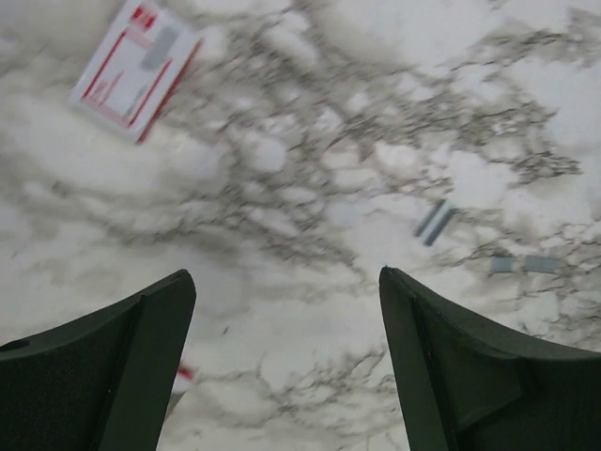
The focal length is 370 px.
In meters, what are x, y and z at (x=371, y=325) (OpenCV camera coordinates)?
(0.049, 0.070, 0.270)

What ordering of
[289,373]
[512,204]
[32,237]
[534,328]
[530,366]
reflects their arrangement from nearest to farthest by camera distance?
[530,366] < [32,237] < [289,373] < [512,204] < [534,328]

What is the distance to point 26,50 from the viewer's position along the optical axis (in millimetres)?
189

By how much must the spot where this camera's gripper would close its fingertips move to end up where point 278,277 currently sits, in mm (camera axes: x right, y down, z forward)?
(-10, 13, 96)

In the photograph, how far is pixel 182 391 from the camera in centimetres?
24.1

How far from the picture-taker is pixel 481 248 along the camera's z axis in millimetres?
284

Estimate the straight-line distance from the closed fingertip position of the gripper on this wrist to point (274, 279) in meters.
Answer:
0.098

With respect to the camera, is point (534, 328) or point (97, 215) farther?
point (534, 328)

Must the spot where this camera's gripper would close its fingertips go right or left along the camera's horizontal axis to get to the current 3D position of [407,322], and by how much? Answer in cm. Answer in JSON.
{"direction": "right", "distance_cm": 3.9}

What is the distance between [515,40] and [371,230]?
172mm

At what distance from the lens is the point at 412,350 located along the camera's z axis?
108 mm

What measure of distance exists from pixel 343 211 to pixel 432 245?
0.249 ft

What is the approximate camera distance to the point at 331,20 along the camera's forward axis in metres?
0.226

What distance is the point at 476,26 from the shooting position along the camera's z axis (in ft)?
0.827

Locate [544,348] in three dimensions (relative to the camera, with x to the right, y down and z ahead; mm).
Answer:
(45, 22, 68)

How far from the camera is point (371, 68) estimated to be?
9.36 inches

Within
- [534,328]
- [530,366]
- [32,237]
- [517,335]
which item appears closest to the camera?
[530,366]

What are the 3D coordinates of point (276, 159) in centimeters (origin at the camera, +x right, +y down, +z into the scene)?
(-1.7, -4.5, 23.2)

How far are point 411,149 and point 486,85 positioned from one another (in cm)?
7.4

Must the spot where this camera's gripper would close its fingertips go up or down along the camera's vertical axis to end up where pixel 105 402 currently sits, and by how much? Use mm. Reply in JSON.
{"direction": "down", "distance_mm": 20}

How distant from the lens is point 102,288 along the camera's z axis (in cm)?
21.8

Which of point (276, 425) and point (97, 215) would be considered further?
point (276, 425)

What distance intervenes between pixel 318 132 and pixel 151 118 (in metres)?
0.100

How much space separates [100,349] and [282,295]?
0.565 feet

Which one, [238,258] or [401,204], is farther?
[401,204]

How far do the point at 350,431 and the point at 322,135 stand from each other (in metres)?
0.221

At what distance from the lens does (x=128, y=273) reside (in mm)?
220
